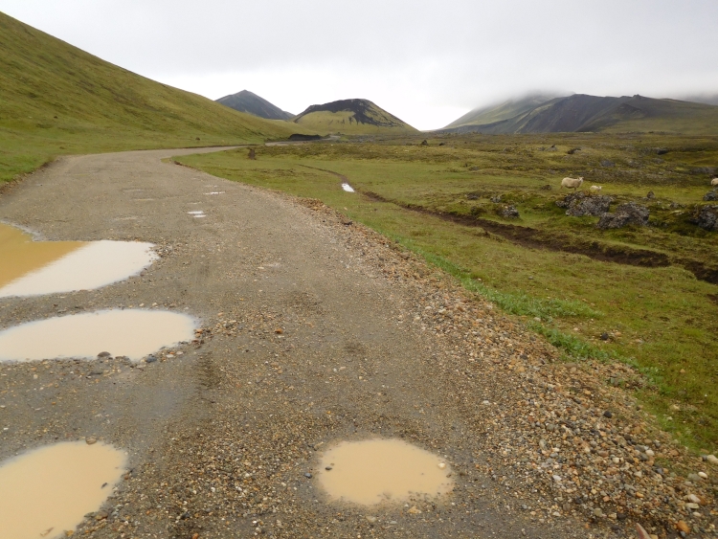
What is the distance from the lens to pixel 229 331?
11797 mm

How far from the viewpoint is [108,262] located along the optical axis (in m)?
17.6

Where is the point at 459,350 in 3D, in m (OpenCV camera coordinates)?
(2.59, 2.09, 11.41)

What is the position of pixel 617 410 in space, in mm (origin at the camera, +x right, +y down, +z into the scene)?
(5486, 2981, 9406)

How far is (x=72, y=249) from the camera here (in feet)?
63.8

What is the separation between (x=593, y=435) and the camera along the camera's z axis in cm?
843

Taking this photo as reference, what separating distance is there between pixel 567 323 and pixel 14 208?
30969 mm

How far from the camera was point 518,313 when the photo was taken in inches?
593

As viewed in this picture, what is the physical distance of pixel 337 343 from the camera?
37.9ft

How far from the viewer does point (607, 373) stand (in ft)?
37.9

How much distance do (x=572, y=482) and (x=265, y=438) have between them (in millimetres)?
5245

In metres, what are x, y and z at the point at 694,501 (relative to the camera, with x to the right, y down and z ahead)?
(5.38, 3.72, 7.12)

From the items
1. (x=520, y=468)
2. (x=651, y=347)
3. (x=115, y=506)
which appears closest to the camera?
(x=115, y=506)

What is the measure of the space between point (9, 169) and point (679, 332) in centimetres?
4787

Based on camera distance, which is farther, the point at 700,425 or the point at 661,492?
the point at 700,425

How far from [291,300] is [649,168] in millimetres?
82802

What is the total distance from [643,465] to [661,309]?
38.5 ft

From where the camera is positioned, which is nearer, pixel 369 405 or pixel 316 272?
pixel 369 405

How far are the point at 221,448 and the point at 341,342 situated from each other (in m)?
4.57

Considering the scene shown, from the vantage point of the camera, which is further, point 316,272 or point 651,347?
point 316,272

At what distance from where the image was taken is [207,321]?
40.7ft

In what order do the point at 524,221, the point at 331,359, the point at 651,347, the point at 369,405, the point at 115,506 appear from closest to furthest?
the point at 115,506, the point at 369,405, the point at 331,359, the point at 651,347, the point at 524,221

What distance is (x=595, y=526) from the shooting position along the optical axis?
6590 millimetres
